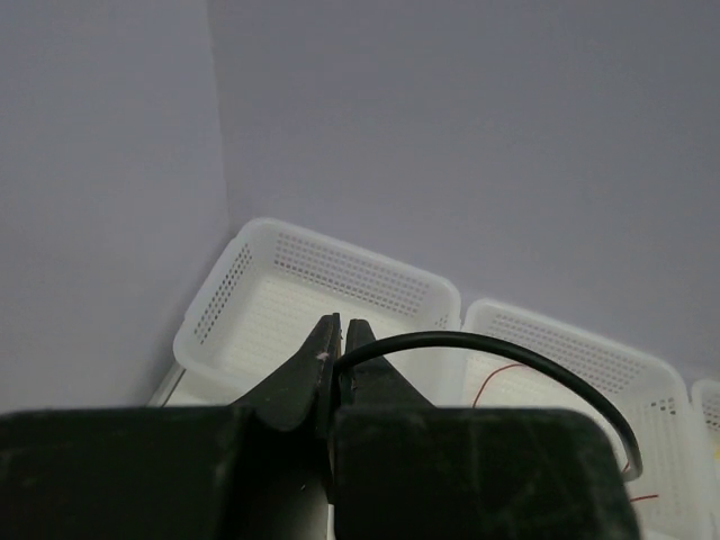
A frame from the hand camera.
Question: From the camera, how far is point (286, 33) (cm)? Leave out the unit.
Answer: 44.7

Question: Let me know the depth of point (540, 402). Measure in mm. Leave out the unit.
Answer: 699

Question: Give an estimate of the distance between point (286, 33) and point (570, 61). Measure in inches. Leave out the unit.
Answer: 10.9

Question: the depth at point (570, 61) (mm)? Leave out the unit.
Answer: 397

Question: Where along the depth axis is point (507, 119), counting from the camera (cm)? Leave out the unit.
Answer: 45.7

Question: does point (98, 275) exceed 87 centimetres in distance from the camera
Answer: no

